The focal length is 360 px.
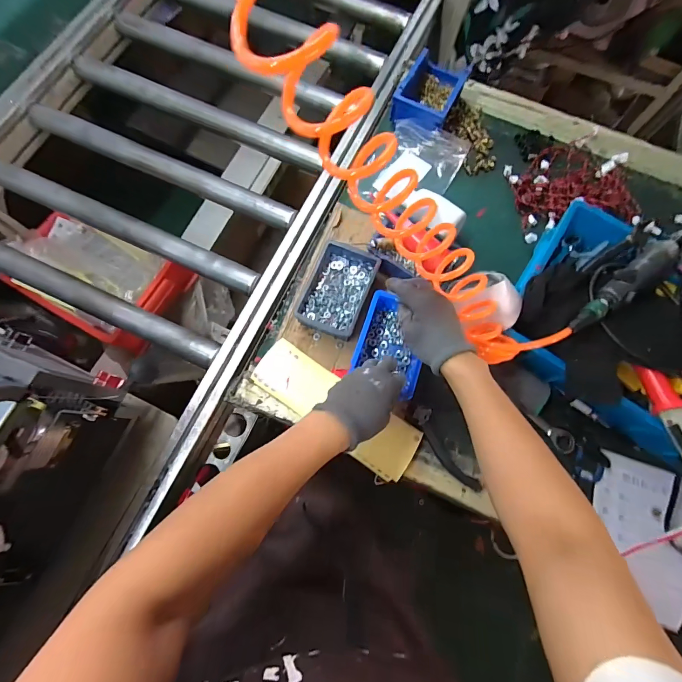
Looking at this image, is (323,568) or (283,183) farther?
(283,183)

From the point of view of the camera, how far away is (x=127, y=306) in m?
0.62

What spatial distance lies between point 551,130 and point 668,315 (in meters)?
0.43

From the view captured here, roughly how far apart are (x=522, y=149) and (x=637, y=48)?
1.14 m

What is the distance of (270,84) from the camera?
3.159ft

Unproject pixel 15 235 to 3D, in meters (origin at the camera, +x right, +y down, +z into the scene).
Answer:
(-0.730, -0.235, 0.798)

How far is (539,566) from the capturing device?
0.30 meters

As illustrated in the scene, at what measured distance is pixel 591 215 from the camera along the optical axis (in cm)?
57.9

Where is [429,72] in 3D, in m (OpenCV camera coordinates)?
(0.178, -0.538, 0.716)

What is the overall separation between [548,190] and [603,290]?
0.823 ft

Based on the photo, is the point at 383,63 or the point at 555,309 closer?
the point at 555,309

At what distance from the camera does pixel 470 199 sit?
2.158 ft

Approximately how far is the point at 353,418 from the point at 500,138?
65.4 cm

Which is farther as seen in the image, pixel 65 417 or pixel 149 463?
pixel 149 463

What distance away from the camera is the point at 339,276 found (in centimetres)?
58.2

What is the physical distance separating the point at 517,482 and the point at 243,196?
0.65 metres

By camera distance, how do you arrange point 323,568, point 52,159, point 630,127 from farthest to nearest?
point 630,127 > point 52,159 > point 323,568

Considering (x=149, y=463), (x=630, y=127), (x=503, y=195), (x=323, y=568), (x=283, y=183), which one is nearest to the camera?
(x=323, y=568)

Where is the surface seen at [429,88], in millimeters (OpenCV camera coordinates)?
(178, -507, 715)

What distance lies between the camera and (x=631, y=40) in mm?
1282

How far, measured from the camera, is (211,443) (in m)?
0.60

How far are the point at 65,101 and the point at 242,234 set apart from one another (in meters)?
0.58

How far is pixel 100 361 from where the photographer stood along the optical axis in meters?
0.82
